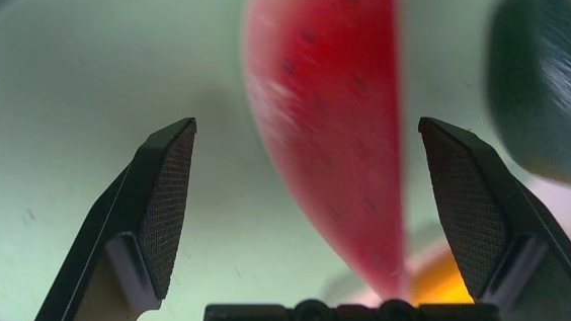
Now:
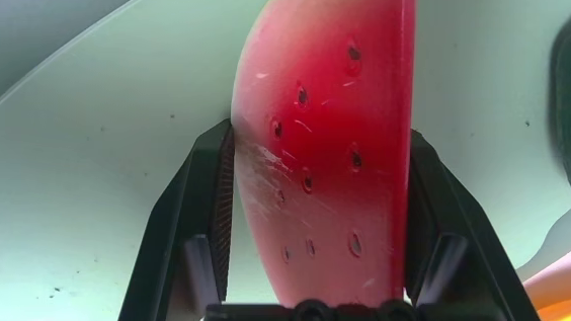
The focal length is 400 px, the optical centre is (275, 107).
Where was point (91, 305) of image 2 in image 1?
[61, 239]
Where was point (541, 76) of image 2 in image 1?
[481, 46]
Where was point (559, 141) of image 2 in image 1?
[494, 106]
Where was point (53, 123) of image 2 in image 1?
[33, 56]
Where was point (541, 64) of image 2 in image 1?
[482, 35]
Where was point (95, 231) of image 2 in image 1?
[69, 166]
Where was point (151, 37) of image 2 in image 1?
out of view
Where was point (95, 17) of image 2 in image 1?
out of view
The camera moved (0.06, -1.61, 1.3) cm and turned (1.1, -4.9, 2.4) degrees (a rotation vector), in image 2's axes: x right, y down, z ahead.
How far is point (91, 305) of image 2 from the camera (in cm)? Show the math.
Same point in image 1: (61, 239)
Lens distortion: small
Without the rotation = (61, 239) rotated by (-1.1, 4.9, -2.4) degrees = (108, 250)
Shift in y = 250 - 305 = -55 px
Pixels from centre = 250 - 107 = 143 px
Depth = (focal length × move down - pixels from centre × move ahead) / shift = (400 × (-1.61) - 143 × 1.3) / (-55) = (-644 - 185.9) / (-55) = -829.9 / (-55) = 15.1 cm
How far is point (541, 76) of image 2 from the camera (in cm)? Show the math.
Same point in image 1: (481, 46)
Lens distortion: small
Without the rotation = (481, 46) rotated by (-1.1, 4.9, -2.4) degrees = (523, 41)
Shift in y = 41 - 76 = -35 px
Pixels from centre = 41 - 107 = -66 px
Depth = (focal length × move down - pixels from centre × move ahead) / shift = (400 × (-1.61) - (-66) × 1.3) / (-35) = (-644 - (-85.8)) / (-35) = -558.2 / (-35) = 15.9 cm
